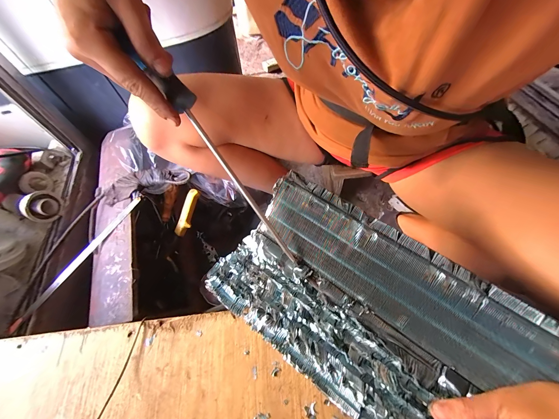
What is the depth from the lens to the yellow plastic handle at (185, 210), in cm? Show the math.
Edge pixels: (196, 189), (179, 236)
True size across the line of sight ≈ 10.9 cm
Apparent size = √((196 - 179)² + (236 - 189)²) = 50 px
Focal length ≈ 240 px
Depth = focal length × true size / apparent size = 240 × 10.9 / 50 = 52.3 cm
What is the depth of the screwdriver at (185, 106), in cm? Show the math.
Edge pixels: (114, 31), (297, 261)
True size across the line of sight ≈ 28.0 cm
Apparent size = √((297 - 114)² + (261 - 31)²) = 294 px
Depth = focal length × true size / apparent size = 240 × 28.0 / 294 = 22.9 cm
